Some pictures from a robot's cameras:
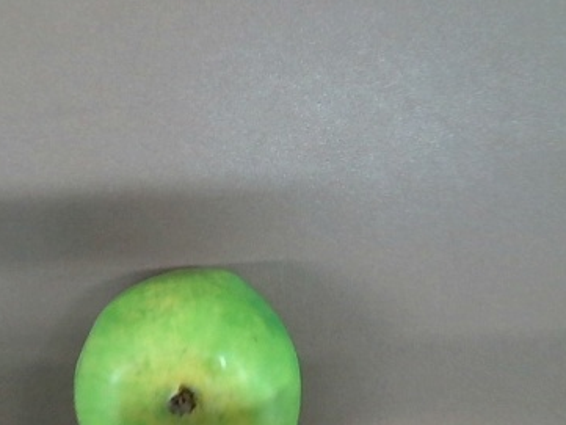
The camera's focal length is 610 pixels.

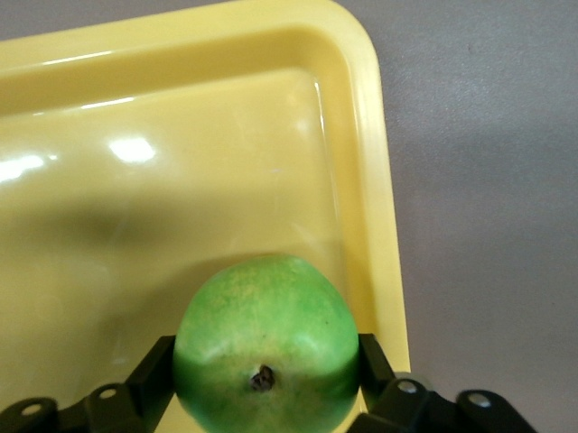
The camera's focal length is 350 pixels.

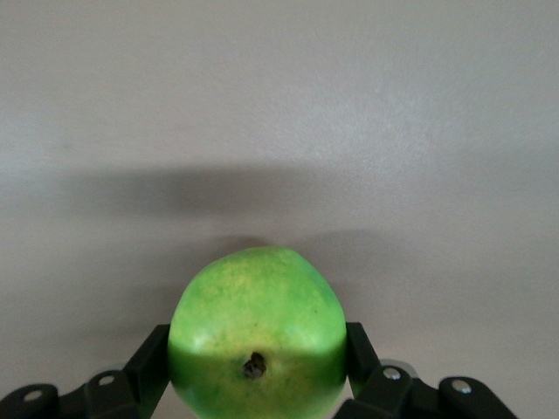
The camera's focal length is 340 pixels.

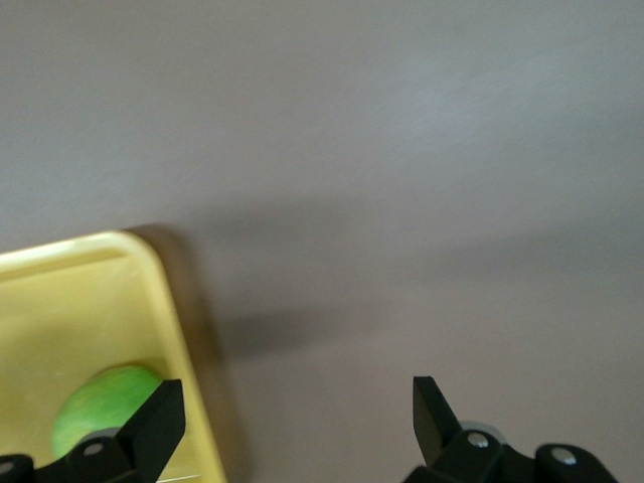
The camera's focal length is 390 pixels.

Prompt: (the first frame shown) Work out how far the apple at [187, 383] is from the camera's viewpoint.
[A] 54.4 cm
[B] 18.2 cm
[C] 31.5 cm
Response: B

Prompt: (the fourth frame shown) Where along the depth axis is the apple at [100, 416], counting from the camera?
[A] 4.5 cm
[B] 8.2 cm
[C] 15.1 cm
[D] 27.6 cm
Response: D

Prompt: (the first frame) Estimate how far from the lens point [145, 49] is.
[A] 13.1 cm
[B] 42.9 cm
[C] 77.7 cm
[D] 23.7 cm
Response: D

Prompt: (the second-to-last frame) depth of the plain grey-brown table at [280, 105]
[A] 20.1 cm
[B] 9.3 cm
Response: A

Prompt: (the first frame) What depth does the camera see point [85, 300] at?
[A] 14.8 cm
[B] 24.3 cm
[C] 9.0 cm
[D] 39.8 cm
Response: B

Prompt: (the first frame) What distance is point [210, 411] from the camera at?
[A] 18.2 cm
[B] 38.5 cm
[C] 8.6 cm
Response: A

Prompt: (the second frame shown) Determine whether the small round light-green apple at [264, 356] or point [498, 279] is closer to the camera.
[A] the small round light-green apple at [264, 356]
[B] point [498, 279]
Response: A

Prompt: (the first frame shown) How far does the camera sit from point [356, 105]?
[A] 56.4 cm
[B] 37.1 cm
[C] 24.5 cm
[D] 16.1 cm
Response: C

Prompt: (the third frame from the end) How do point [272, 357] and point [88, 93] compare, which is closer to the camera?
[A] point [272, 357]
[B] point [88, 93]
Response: A

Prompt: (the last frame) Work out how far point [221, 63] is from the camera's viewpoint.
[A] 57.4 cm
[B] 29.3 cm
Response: B

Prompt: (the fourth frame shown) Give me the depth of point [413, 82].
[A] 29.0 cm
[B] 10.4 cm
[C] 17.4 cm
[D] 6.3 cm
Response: A

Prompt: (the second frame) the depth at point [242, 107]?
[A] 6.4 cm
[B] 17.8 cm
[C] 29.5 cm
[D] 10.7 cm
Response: B

